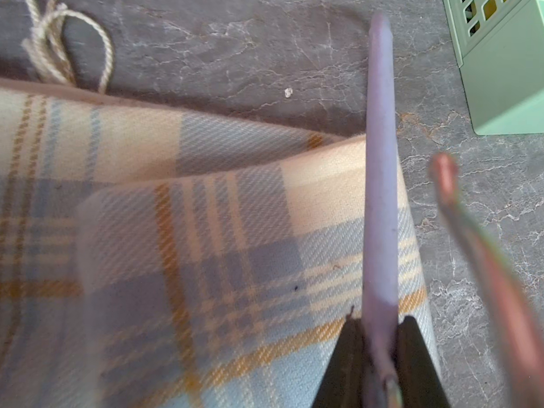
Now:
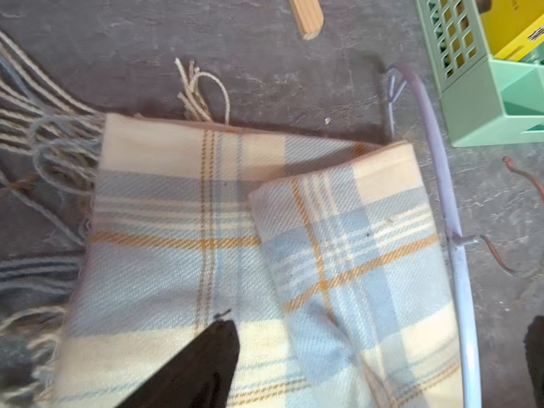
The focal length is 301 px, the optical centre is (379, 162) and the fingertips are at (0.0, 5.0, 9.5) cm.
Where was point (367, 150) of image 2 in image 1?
[322, 143]
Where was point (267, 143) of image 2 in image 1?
[149, 123]
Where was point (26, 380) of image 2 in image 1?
out of view
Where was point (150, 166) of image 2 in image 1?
out of view
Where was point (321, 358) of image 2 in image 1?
out of view
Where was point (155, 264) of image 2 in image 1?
out of view
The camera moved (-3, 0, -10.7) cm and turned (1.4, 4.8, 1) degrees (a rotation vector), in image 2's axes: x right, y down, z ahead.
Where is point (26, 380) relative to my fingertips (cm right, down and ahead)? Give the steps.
Match in image 1: out of view, so can't triangulate
Depth ≈ 17.1 cm
Right of the camera ≈ -20.2 cm
Down from the camera ≈ 11.6 cm
From the fingertips = (right, down, depth) − fingertips = (-20.2, 11.6, 17.1) − (0.0, 5.0, 9.5) = (-20.2, 6.6, 7.6) cm
Between the fingers? no
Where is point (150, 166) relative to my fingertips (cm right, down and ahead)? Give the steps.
Match in image 1: out of view, so can't triangulate
Depth ≈ 21.8 cm
Right of the camera = (x − centre x) × depth ÷ focal length = (150 − 379) × 21.8 ÷ 301 = -16.6 cm
Down from the camera = (y − centre y) × depth ÷ focal length = (166 − 162) × 21.8 ÷ 301 = 0.3 cm
From the fingertips = (right, down, depth) − fingertips = (-16.6, 0.3, 21.8) − (0.0, 5.0, 9.5) = (-16.6, -4.7, 12.3) cm
Between the fingers? no
